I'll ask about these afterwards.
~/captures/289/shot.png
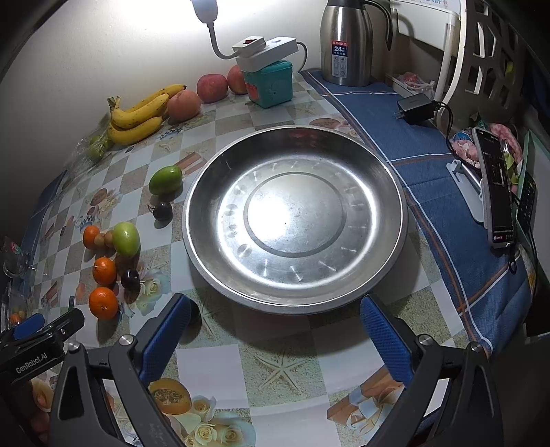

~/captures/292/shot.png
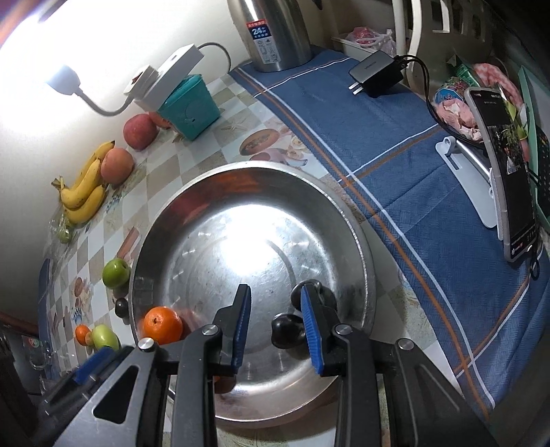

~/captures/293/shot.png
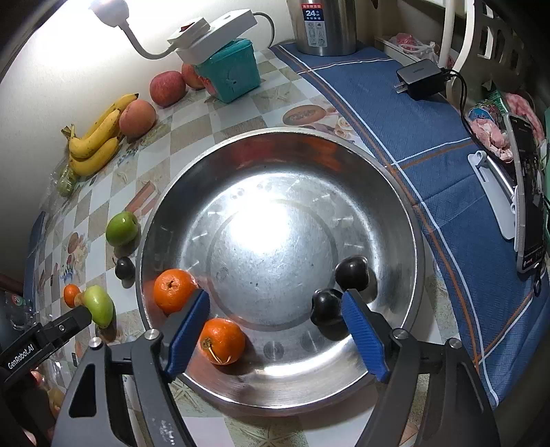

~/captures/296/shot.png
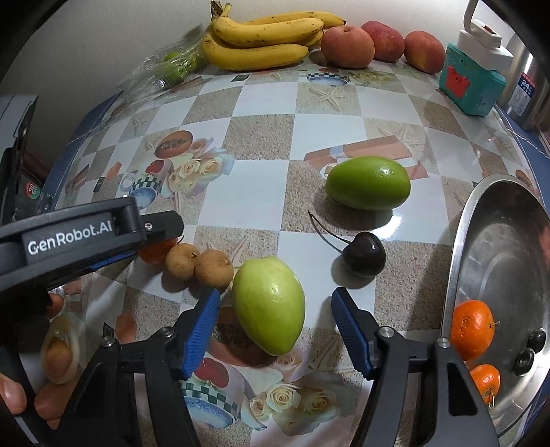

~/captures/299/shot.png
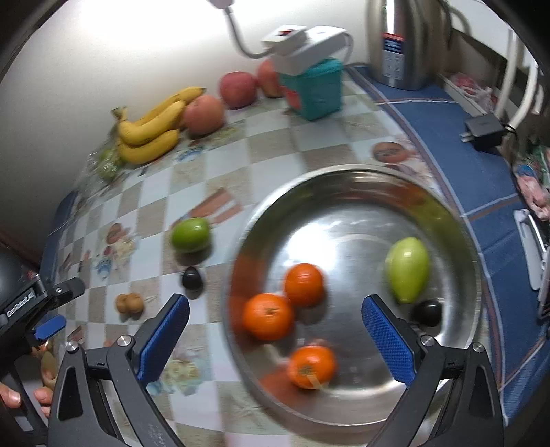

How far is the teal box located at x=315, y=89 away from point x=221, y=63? 23.7 cm
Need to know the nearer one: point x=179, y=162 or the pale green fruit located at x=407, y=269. the pale green fruit located at x=407, y=269
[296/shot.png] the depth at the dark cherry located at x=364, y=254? 11.2 cm
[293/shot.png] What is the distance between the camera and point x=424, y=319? 12.8 cm
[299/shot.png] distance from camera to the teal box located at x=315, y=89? 22.5 cm
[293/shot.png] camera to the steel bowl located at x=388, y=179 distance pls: 13.9 cm
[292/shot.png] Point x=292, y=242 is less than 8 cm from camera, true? no
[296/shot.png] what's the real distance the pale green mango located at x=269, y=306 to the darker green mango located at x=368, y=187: 8.7 cm
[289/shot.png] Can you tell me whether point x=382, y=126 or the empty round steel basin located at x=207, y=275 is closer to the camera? the empty round steel basin located at x=207, y=275
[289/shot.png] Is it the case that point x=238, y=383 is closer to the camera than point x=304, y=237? yes
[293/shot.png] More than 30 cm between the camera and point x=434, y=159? no
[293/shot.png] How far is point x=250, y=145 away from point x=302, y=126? 7.2 cm
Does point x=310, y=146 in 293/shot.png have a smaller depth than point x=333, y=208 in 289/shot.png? yes
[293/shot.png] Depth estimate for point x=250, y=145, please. 18.7 cm
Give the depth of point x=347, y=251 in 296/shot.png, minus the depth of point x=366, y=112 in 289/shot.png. -19.8 cm
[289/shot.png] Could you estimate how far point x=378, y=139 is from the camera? 27.5 cm
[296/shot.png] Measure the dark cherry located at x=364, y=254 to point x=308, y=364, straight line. 7.5 cm
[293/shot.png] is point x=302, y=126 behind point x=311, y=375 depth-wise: yes
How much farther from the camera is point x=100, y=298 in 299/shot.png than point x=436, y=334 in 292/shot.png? 12.7 cm
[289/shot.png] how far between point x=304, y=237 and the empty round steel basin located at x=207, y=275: 10.3 cm
